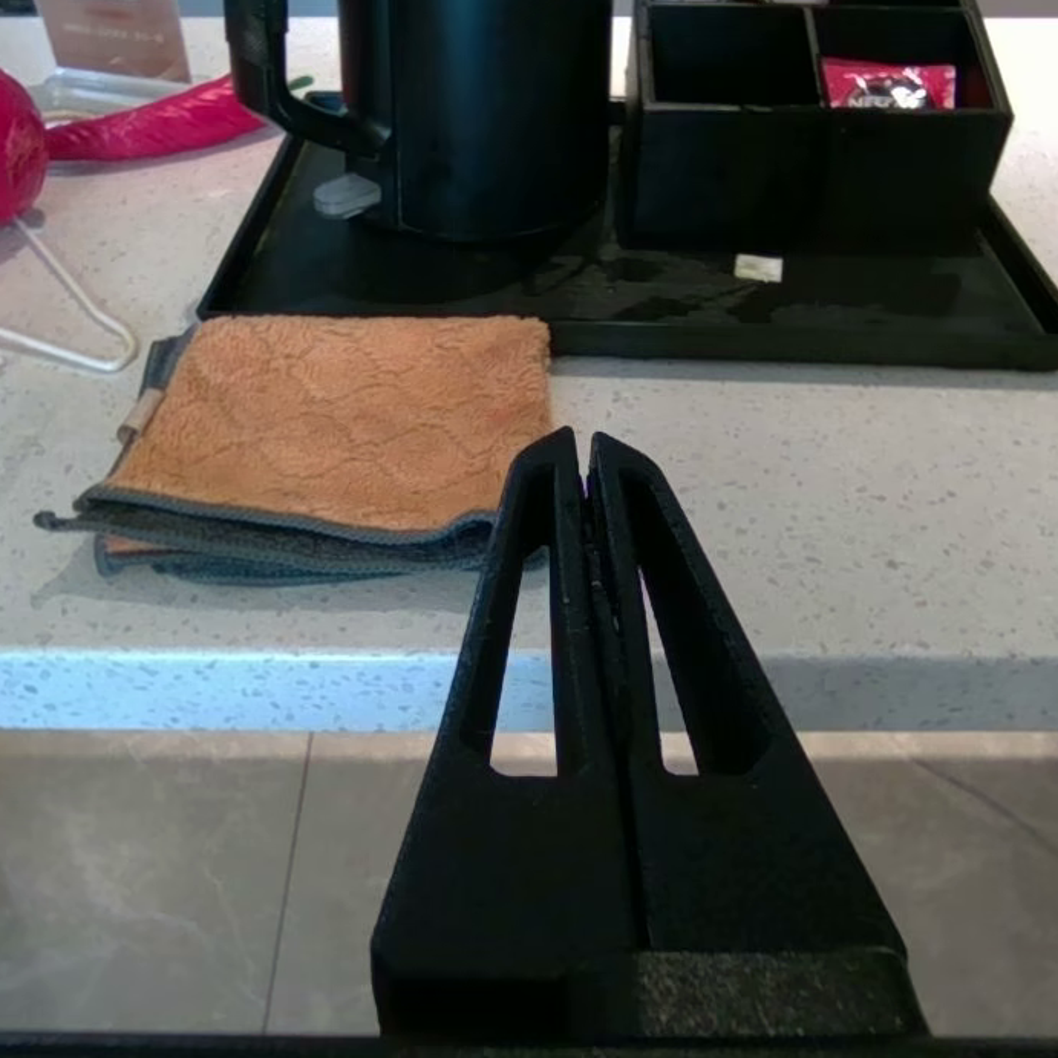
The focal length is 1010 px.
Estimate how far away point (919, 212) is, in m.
0.47
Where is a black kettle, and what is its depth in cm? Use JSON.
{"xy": [466, 129], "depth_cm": 43.8}
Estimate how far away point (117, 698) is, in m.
0.30
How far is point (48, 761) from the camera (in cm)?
128.0
